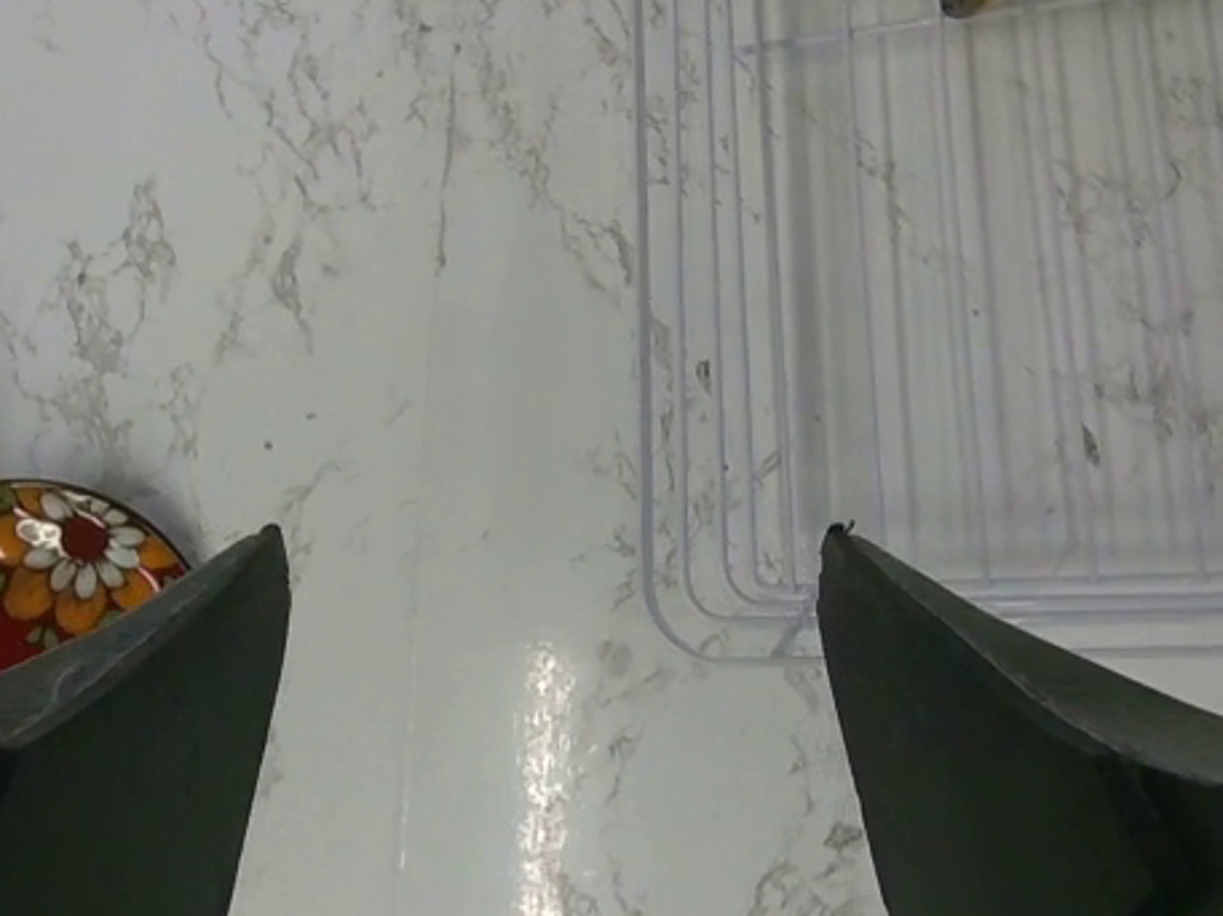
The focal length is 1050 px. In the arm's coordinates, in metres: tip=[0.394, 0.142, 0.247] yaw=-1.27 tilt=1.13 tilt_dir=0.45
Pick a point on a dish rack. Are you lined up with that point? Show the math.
Dish rack: at (1031, 290)
Going straight down, the gripper lands at: (766, 625)
Gap right in the image: about 0.097 m
Gap up in the image: about 0.109 m
Image right, in the arm's axes = (cos(yaw), sin(yaw)) = (cos(-1.27), sin(-1.27)) = (0.296, -0.955)
Image up, in the arm's axes = (-sin(yaw), cos(yaw)) = (0.955, 0.296)
Move = gap right * image right + gap up * image up = 0.097 * (0.296, -0.955) + 0.109 * (0.955, 0.296) = (0.133, -0.060) m
Target = tip + move = (0.394, 0.142) + (0.133, -0.060) = (0.527, 0.082) m
Length of the move = sqrt(0.133^2 + (-0.060)^2) = 0.146 m
Lined up (within 0.02 m)? 0.146 >= 0.02, so no
